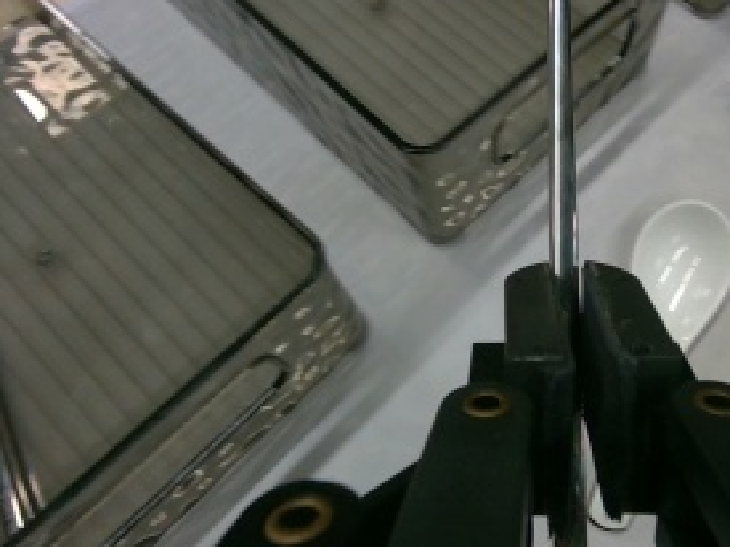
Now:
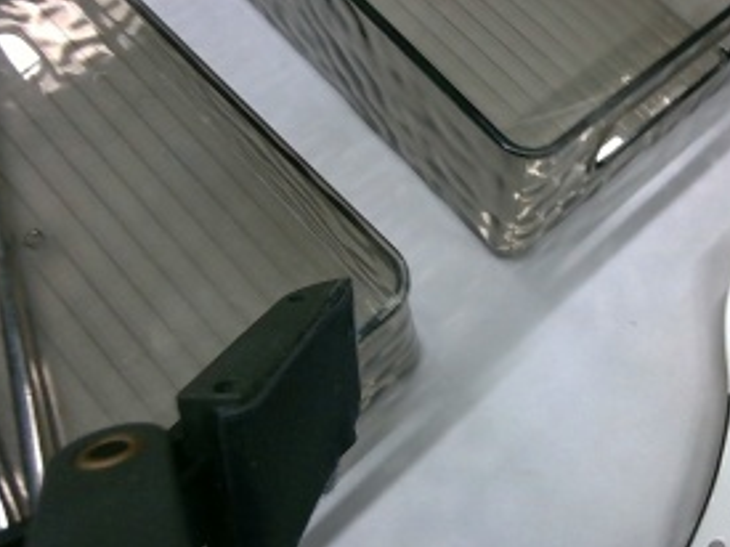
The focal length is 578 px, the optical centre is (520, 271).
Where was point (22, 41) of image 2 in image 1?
[30, 94]
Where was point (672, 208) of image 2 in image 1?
[588, 190]
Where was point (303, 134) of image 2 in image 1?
[265, 152]
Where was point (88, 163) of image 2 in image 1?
[86, 192]
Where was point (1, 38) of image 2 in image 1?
[12, 93]
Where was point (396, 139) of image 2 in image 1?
[341, 150]
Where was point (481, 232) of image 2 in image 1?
[416, 223]
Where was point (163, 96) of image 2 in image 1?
[145, 131]
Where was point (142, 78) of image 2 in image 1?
[127, 117]
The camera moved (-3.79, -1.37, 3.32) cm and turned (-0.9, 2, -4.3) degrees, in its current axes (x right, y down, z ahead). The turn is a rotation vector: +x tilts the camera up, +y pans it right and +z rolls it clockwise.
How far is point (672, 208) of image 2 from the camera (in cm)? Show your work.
Same point in image 1: (588, 190)
Lens distortion: small
Without the rotation = (588, 190) rotated by (0.9, -2, 4.3) degrees = (574, 186)
Parallax in x = 574 - 672 = -98 px
Pixels from centre = 574 - 520 = 54 px
Depth = (focal length * move right - pixels from centre * move ahead) / parallax = (578 * (-3.79) - 54 * 3.32) / (-98) = (-2190.62 - 179.28) / (-98) = -2369.9 / (-98) = 24.2 cm
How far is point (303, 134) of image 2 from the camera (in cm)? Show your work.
Same point in image 1: (265, 152)
Lens distortion: small
Without the rotation = (265, 152) rotated by (0.9, -2, 4.3) degrees = (250, 121)
Parallax in x = 250 - 303 = -53 px
Pixels from centre = 250 - 520 = -270 px
Depth = (focal length * move right - pixels from centre * move ahead) / parallax = (578 * (-3.79) - (-270) * 3.32) / (-53) = (-2190.62 - (-896.4)) / (-53) = -1294.22 / (-53) = 24.4 cm
